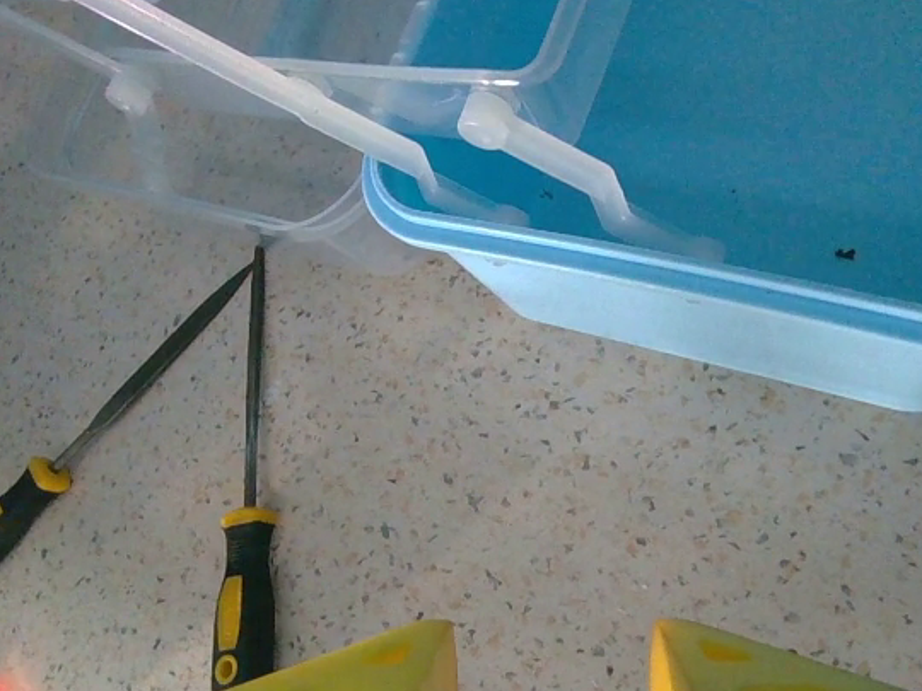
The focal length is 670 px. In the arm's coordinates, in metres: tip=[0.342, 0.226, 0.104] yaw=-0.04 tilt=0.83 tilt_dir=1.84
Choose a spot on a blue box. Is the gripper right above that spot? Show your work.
Blue box: at (711, 326)
Where the gripper would land: (662, 642)
Error right in the image: about 0.022 m
Error up in the image: about 0.068 m
Image right, in the arm's axes = (cos(yaw), sin(yaw)) = (cos(-0.04), sin(-0.04)) = (0.999, -0.040)
Image up, in the arm's axes = (-sin(yaw), cos(yaw)) = (0.040, 0.999)
Move = error right * image right + error up * image up = 0.022 * (0.999, -0.040) + 0.068 * (0.040, 0.999) = (0.025, 0.067) m
Goal = tip + move = (0.342, 0.226) + (0.025, 0.067) = (0.367, 0.293) m
Length of the move = sqrt(0.025^2 + 0.067^2) = 0.072 m
Lined up (within 0.02 m)? 0.072 >= 0.02, so no
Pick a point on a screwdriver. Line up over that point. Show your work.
Screwdriver: at (246, 580)
Where the gripper would land: (662, 642)
Error right in the image: about -0.128 m
Error up in the image: about 0.018 m
Image right, in the arm's axes = (cos(yaw), sin(yaw)) = (cos(-0.04), sin(-0.04)) = (0.999, -0.040)
Image up, in the arm's axes = (-sin(yaw), cos(yaw)) = (0.040, 0.999)
Move = error right * image right + error up * image up = -0.128 * (0.999, -0.040) + 0.018 * (0.040, 0.999) = (-0.127, 0.023) m
Goal = tip + move = (0.342, 0.226) + (-0.127, 0.023) = (0.215, 0.249) m
Length of the move = sqrt((-0.127)^2 + 0.023^2) = 0.129 m
Lined up already (within 0.02 m)? 0.129 >= 0.02, so no
